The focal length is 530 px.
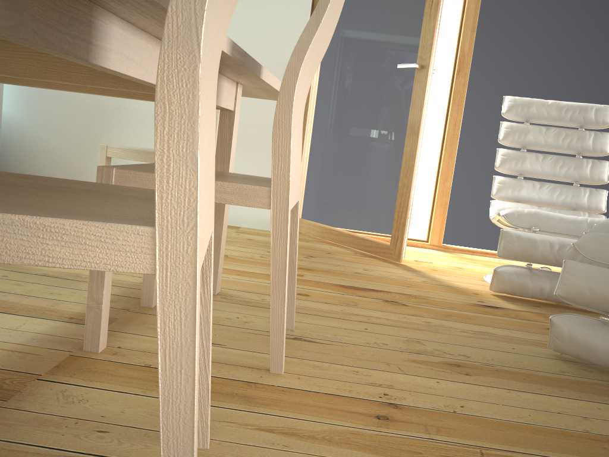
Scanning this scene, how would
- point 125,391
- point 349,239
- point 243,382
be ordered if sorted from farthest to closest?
point 349,239
point 243,382
point 125,391

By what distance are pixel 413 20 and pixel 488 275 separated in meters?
1.35

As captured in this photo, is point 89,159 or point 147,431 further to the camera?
point 89,159

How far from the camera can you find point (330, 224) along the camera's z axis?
123 inches

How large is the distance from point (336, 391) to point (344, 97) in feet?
7.04

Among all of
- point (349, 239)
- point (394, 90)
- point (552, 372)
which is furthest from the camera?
point (349, 239)

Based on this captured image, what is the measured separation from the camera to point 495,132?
3283 millimetres

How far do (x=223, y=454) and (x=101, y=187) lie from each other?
0.50 meters

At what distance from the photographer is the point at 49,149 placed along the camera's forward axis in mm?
3341

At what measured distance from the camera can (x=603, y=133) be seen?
278cm

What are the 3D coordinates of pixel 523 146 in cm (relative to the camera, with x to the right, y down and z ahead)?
(120, -36, 289)

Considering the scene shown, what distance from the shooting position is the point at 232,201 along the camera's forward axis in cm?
120

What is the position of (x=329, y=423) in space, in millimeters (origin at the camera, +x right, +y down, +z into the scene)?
(49, 421, 1055)

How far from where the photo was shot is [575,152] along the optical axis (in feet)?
9.28

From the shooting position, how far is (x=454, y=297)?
2.21m

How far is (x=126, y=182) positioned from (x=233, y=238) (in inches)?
67.4

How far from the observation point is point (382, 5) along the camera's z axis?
284 centimetres

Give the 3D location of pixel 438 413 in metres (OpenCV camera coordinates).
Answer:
(0.29, 0.44, 1.15)

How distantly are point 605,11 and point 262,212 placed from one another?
2.40 m

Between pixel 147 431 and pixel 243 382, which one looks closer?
pixel 147 431

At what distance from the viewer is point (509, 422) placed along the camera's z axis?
1.15 m

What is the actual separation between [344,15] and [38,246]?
2.84m

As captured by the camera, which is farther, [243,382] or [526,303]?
[526,303]
